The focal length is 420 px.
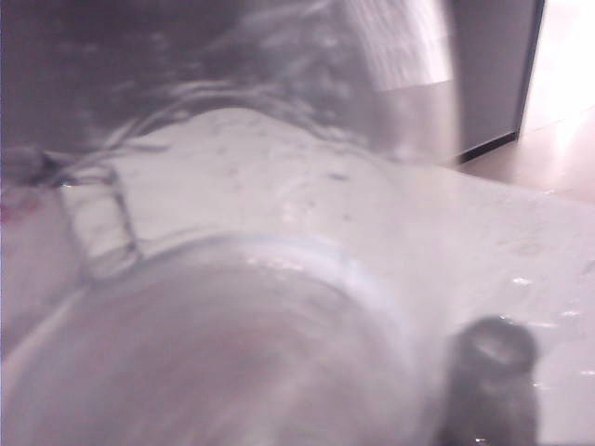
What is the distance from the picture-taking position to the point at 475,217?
12.42 inches

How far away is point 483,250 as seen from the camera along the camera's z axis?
0.283m

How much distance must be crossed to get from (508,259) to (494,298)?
0.040 metres

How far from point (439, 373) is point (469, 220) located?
141mm

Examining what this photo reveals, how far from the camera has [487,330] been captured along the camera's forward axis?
0.744ft

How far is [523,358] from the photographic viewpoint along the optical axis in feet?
0.690

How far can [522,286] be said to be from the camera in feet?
0.824

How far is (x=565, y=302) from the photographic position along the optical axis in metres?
0.238

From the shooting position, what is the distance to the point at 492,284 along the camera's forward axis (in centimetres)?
25.5

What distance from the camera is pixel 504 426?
18.3 centimetres

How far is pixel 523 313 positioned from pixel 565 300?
2.8 cm

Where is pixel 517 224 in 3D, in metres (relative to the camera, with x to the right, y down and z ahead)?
(0.153, 0.002, 0.304)

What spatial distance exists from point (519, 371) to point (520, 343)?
18mm

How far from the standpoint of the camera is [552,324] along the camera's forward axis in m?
0.226

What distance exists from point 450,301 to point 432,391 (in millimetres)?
64

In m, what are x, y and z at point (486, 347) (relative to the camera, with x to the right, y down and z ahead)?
(0.094, 0.064, 0.218)

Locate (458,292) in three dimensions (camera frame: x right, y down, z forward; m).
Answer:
(0.093, 0.042, 0.253)
